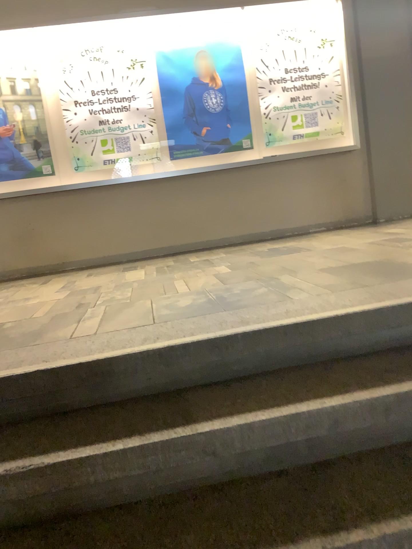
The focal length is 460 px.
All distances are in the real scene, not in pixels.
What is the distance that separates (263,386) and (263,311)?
0.34 m

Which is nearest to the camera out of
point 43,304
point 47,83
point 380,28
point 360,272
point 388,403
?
point 388,403

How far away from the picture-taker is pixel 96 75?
4.26 metres

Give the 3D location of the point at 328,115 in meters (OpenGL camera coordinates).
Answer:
(1.24, 1.54, -4.59)

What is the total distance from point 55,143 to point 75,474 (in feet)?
12.1

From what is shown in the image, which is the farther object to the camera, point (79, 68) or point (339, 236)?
point (79, 68)

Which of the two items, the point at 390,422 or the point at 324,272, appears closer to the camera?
the point at 390,422

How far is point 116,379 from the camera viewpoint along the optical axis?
146 cm

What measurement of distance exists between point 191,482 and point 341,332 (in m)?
0.68

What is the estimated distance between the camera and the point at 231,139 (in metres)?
4.51

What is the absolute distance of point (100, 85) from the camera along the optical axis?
4.28m

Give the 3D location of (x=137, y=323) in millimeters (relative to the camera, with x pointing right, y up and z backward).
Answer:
(-264, -216, -1782)

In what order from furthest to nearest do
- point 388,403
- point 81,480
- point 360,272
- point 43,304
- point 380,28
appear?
point 380,28, point 43,304, point 360,272, point 388,403, point 81,480

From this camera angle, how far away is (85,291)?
2852 mm

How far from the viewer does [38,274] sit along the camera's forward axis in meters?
4.36

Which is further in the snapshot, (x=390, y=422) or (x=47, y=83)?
(x=47, y=83)

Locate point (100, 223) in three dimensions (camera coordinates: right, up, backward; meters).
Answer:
(-1.02, 0.44, -4.46)

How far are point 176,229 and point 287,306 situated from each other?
118 inches

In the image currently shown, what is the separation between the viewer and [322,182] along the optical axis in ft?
15.5

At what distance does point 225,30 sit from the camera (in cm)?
438

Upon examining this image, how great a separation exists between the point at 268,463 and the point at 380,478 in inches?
11.4

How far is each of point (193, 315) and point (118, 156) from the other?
9.79 ft

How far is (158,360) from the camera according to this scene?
146 centimetres
